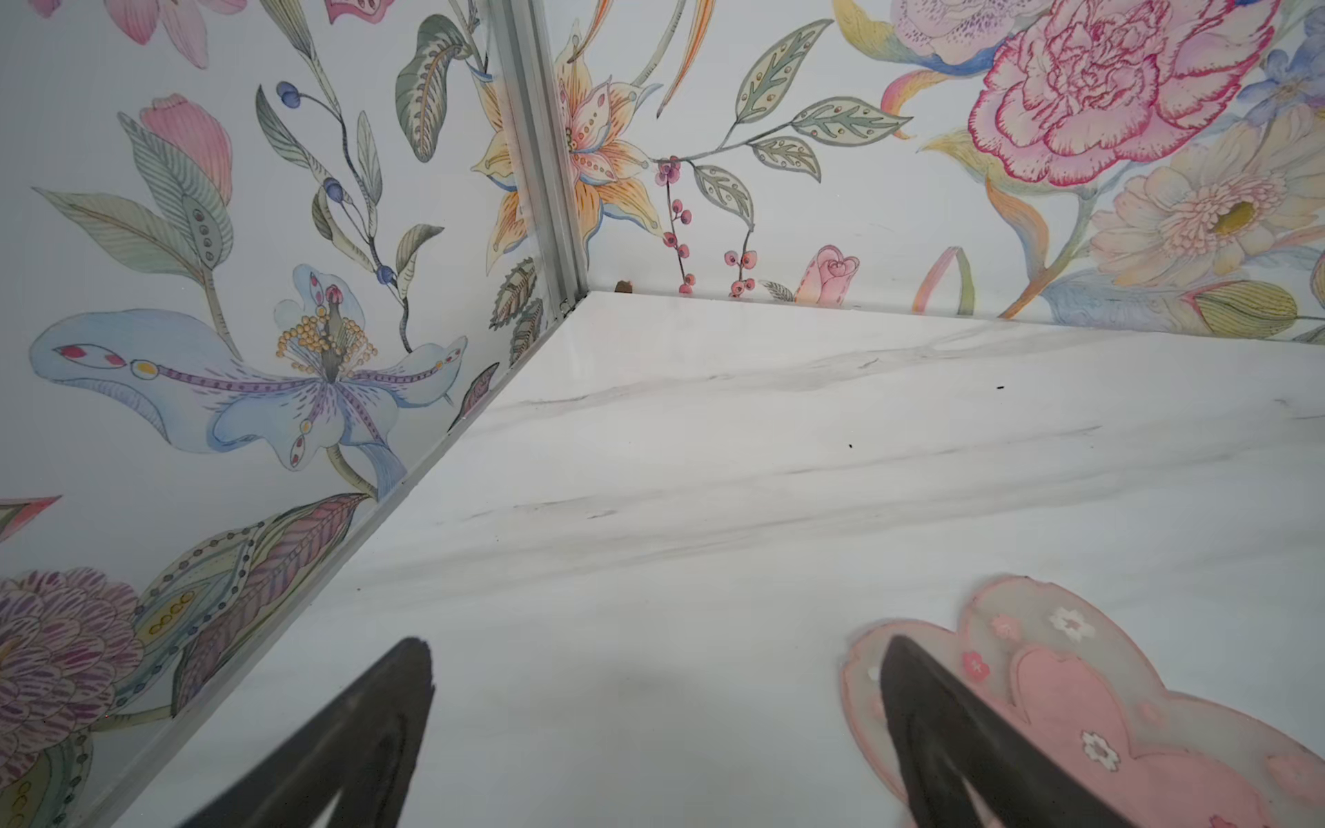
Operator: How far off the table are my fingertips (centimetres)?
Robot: The drop is 10.2 cm.
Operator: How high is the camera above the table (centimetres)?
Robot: The camera is at 19.9 cm.
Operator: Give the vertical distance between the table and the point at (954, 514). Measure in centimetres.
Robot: Its height is 0.0 cm.
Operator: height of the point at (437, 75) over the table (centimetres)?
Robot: Its height is 18.7 cm.
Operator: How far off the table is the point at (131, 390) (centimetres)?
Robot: Its height is 9.3 cm.
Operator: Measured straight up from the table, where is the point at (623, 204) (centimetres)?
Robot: It's 6.9 cm up.
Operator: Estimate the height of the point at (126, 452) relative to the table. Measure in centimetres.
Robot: It's 7.1 cm up.
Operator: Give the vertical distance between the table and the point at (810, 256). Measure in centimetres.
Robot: It's 2.6 cm up.
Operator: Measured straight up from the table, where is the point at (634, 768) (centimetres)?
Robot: Its height is 0.0 cm.
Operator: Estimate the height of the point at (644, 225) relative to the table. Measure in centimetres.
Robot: It's 5.0 cm up.
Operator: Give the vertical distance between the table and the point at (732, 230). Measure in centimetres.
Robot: It's 4.7 cm up.
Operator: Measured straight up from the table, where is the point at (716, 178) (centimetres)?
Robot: Its height is 9.1 cm.
